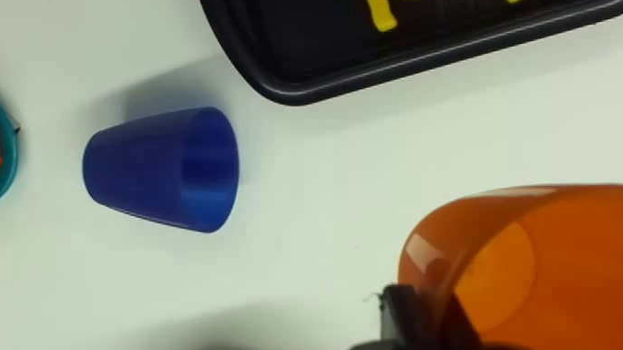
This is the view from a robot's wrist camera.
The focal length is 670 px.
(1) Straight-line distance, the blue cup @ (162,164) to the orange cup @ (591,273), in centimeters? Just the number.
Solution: 25.6
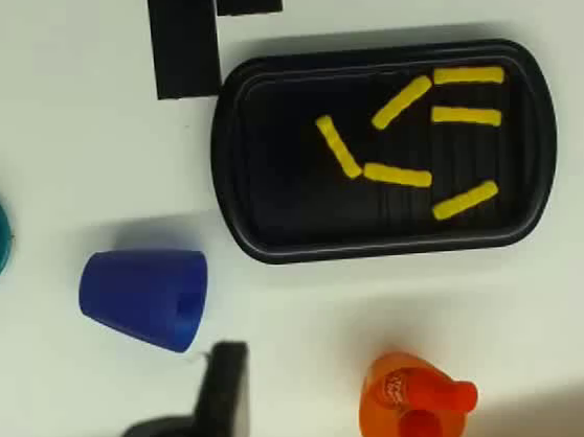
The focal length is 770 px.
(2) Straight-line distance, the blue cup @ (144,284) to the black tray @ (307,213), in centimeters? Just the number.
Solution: 13.7
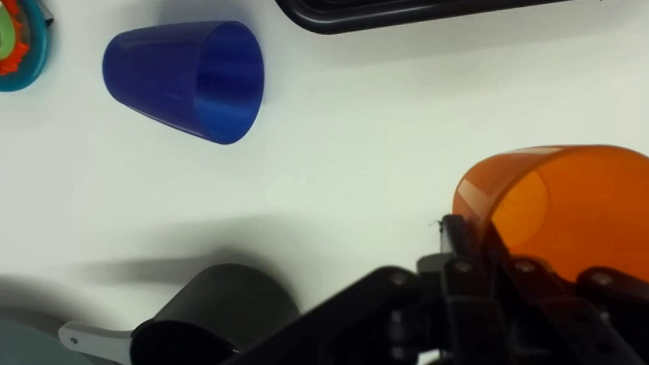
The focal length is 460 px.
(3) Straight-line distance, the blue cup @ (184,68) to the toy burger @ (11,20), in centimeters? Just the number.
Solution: 14.7
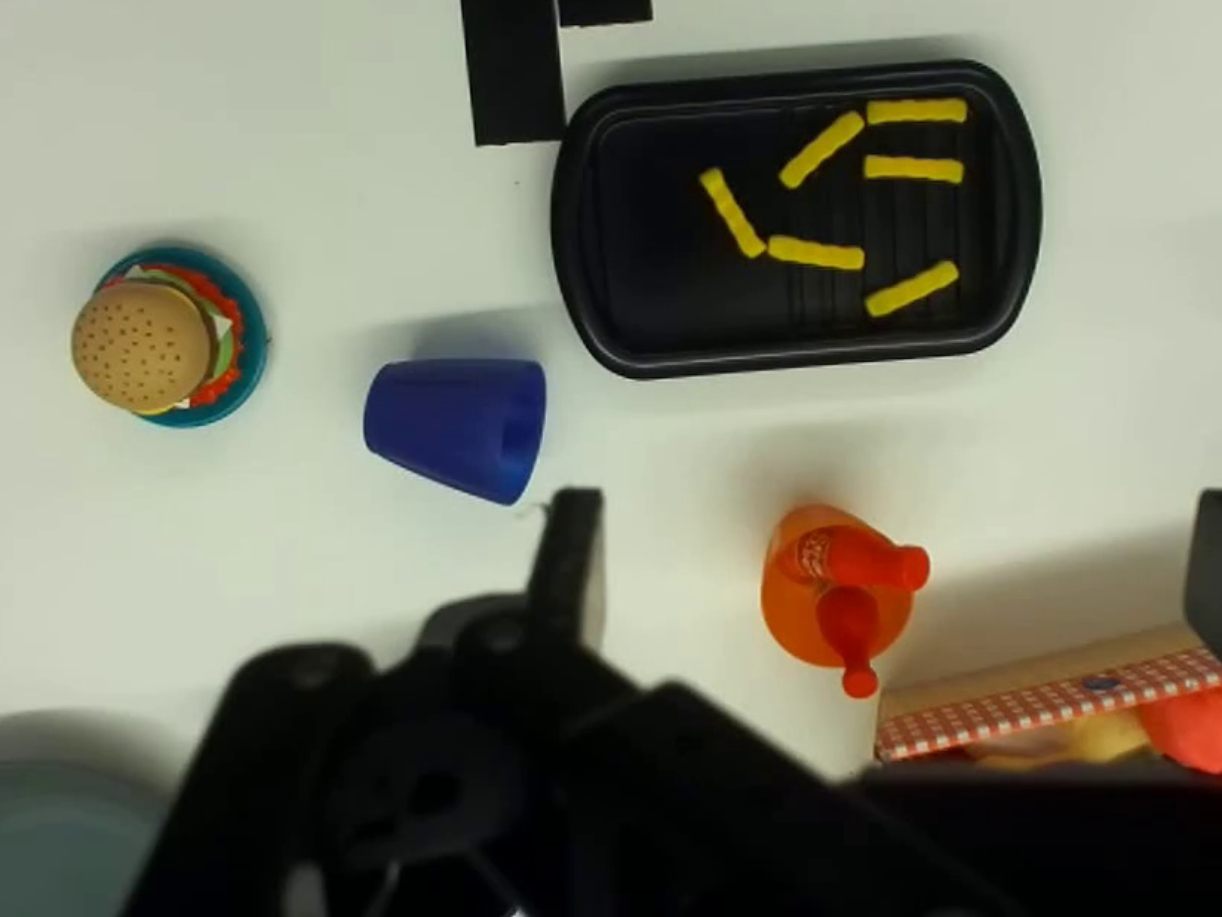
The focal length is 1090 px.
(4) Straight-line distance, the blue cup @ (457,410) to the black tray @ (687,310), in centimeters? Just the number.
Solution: 13.7
